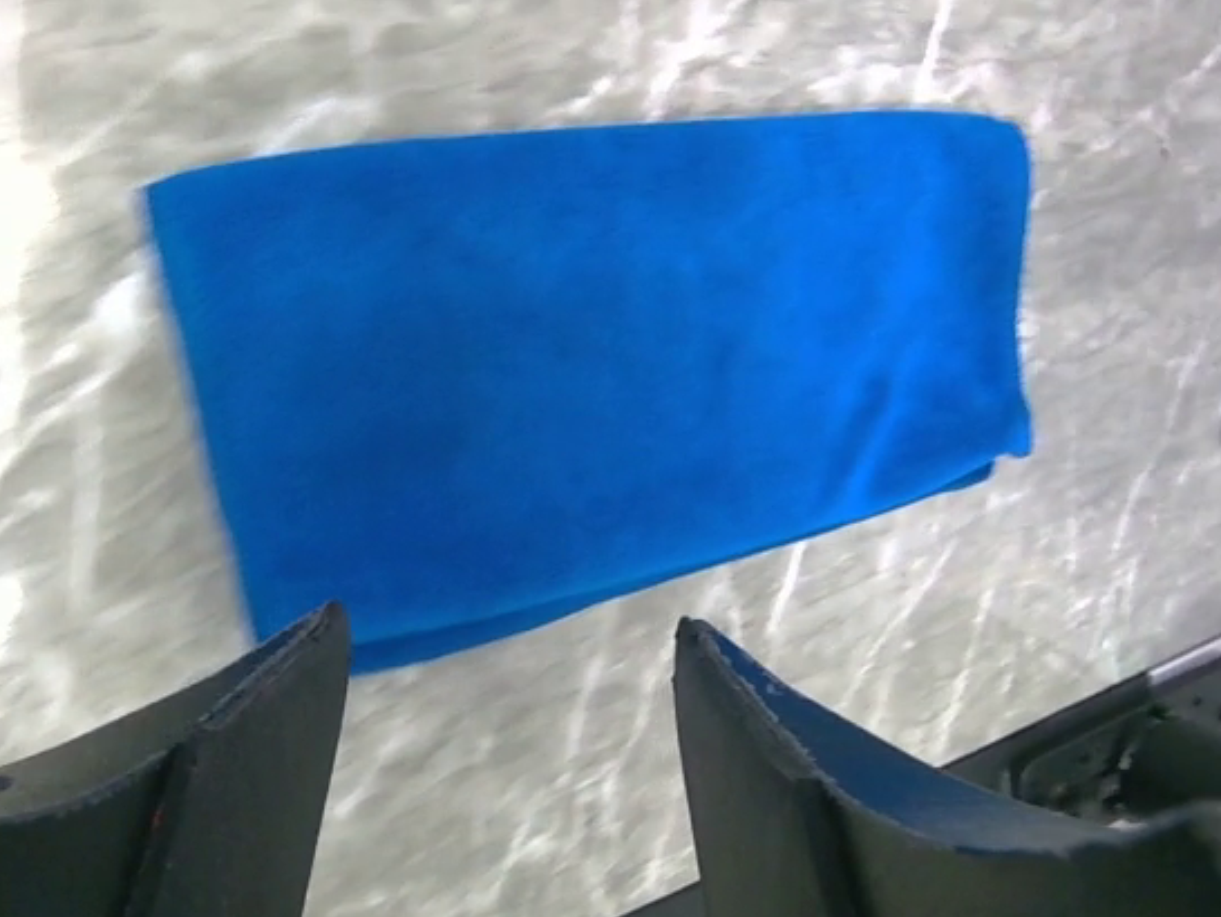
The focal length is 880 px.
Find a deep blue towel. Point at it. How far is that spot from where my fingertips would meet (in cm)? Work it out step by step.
Where the fingertips would meet: at (509, 633), depth ≈ 14.9 cm
Deep blue towel: at (519, 379), depth ≈ 27.8 cm
Forward = object depth − fingertip depth = 27.8 − 14.9 = 12.9 cm
Right of the fingertips ≈ -0.2 cm
Down from the fingertips ≈ -6.5 cm
Distance = √(forward² + right² + down²) = √(12.9² + (-0.2)² + (-6.5)²) = 14.4 cm
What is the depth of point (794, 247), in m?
0.312
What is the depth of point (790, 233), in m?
0.311
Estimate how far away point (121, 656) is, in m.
0.253
